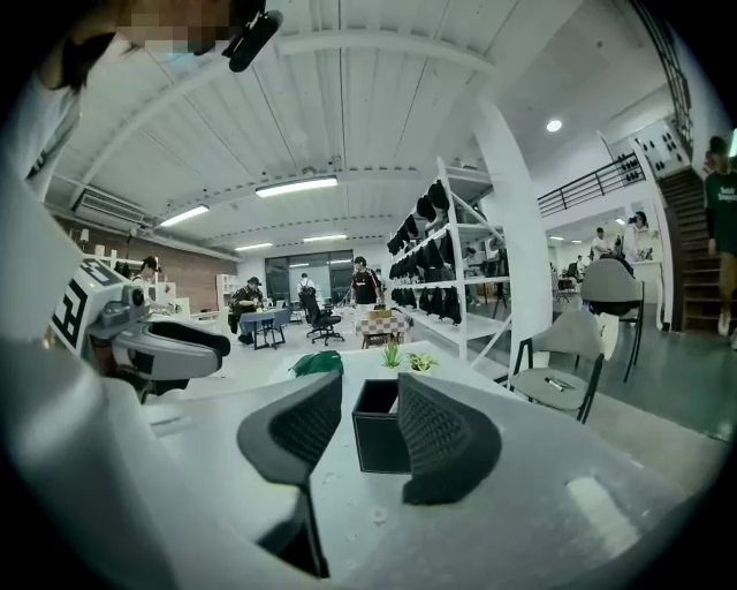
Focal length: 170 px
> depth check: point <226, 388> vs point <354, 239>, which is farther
point <354, 239>
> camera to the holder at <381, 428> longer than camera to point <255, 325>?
no
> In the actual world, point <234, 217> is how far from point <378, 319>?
3.77 m
